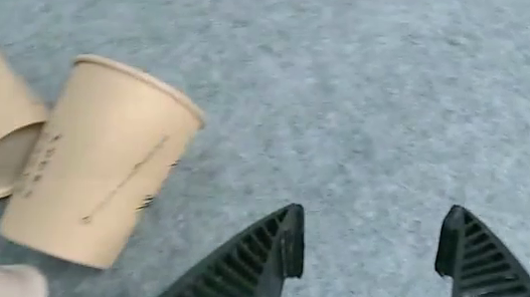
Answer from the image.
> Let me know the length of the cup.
The actual length of the cup is close to 3.4in.
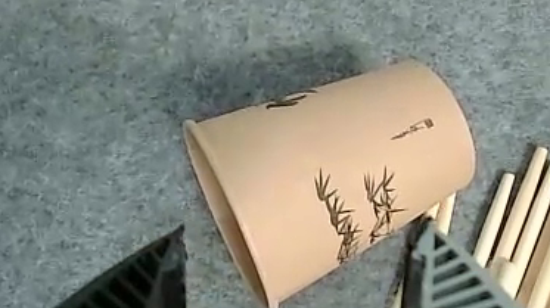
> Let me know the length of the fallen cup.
The actual length of the fallen cup is close to 4.1in.
